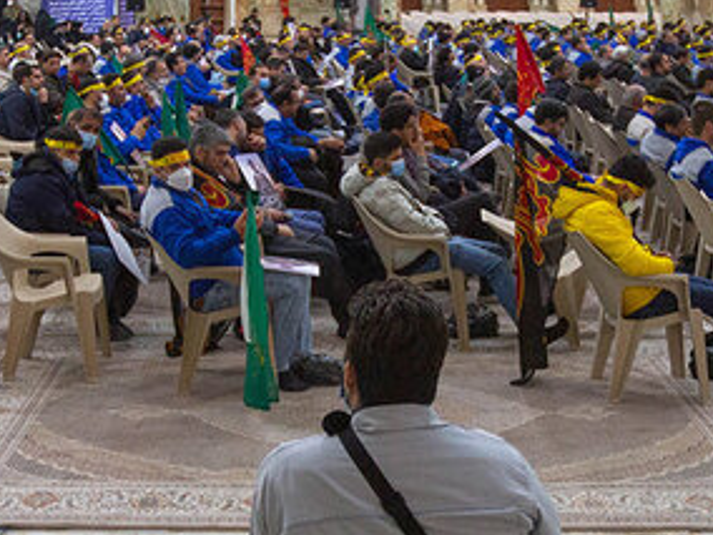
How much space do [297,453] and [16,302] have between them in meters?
5.05

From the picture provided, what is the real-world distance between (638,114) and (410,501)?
950 centimetres

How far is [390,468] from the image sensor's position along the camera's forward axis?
3.28m

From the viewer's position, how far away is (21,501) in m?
6.18

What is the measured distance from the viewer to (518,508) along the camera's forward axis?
3.29m

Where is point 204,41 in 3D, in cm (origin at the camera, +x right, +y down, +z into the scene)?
(-201, -300, 2487)

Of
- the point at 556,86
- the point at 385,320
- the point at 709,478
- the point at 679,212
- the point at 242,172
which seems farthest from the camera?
the point at 556,86

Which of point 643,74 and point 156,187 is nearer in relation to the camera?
point 156,187

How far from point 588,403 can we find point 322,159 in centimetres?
432

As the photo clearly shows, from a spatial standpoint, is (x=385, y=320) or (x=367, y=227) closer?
(x=385, y=320)

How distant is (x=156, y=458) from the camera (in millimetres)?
6748

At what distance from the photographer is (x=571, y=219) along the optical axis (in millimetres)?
7687

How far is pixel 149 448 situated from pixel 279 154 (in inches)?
168

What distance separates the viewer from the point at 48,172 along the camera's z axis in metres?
8.86

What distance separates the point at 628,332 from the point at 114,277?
8.96 ft

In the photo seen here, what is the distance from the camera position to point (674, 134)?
10455 mm

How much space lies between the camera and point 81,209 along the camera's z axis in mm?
8962

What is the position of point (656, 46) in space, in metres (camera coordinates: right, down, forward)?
(3.56, -2.62, 21.84)

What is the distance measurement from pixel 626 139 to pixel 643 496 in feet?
22.1

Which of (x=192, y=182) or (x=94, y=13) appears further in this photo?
(x=94, y=13)

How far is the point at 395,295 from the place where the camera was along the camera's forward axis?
3321 mm

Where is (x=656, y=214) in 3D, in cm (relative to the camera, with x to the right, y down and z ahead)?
(207, -37, 1267)

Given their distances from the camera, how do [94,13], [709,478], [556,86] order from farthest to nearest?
[94,13], [556,86], [709,478]
